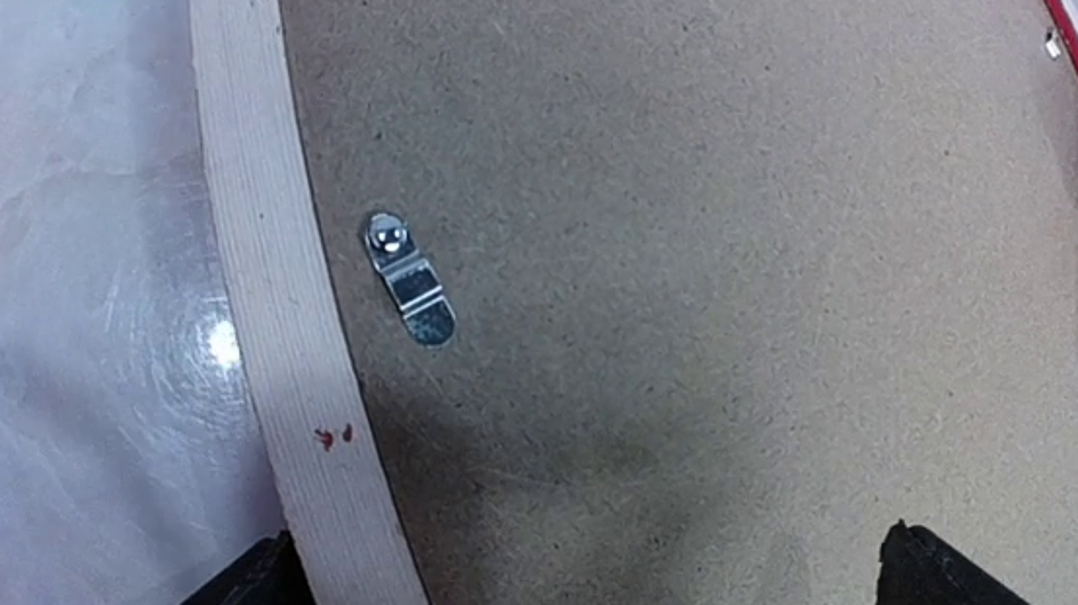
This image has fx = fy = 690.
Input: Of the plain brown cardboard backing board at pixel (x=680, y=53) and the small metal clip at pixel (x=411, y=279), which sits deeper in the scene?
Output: The plain brown cardboard backing board.
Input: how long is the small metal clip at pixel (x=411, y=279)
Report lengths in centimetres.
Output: Roughly 2.6 cm.
